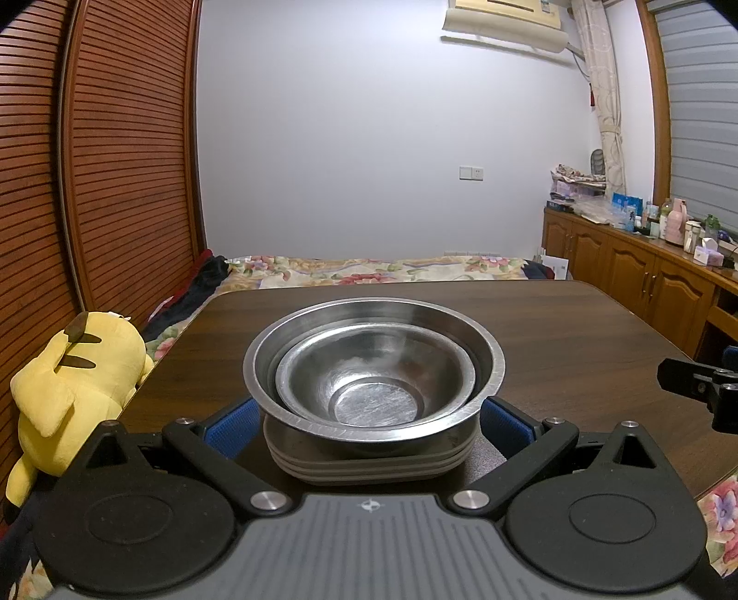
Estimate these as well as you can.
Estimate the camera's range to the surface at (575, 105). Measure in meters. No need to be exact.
about 1.88 m
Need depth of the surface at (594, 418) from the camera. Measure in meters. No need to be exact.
about 0.25 m
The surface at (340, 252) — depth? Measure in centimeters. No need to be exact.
about 235 cm
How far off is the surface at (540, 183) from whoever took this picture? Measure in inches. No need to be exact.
about 85 in
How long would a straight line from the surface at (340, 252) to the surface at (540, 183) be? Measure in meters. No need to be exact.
about 1.56 m
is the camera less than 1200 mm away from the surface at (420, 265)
no
